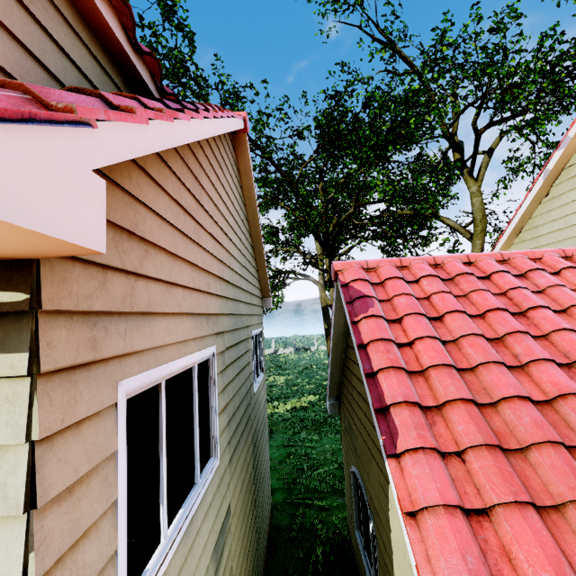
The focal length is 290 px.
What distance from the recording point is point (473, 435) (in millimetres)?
2600

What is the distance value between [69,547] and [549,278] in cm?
583

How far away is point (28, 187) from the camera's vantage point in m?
0.82

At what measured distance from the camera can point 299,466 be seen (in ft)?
36.4

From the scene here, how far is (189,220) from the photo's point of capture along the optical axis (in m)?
2.92

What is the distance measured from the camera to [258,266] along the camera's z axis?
26.9ft

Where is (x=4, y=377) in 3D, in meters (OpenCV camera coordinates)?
(-1.10, 0.35, 1.12)

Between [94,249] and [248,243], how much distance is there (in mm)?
5986

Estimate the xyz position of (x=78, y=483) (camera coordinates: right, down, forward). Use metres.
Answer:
(-0.95, 0.89, 1.30)

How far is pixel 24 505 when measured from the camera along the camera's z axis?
1.06 meters

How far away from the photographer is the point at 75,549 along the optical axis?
49.7 inches

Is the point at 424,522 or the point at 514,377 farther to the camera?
the point at 514,377

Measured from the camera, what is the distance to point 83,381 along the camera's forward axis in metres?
1.36

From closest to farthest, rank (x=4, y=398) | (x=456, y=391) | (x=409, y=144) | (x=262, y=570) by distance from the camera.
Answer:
(x=4, y=398)
(x=456, y=391)
(x=262, y=570)
(x=409, y=144)

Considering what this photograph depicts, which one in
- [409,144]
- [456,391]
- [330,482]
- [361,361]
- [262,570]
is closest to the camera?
[456,391]

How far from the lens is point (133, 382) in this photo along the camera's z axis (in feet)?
5.77

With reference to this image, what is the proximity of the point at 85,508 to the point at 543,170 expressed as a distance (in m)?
9.29

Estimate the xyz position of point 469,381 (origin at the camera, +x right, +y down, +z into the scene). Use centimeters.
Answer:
(197, 101, 313)

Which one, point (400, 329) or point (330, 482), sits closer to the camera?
point (400, 329)

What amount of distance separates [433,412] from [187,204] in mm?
3225

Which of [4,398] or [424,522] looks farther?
[424,522]

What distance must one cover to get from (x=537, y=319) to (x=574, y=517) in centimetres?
229

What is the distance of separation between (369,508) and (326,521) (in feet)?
14.7
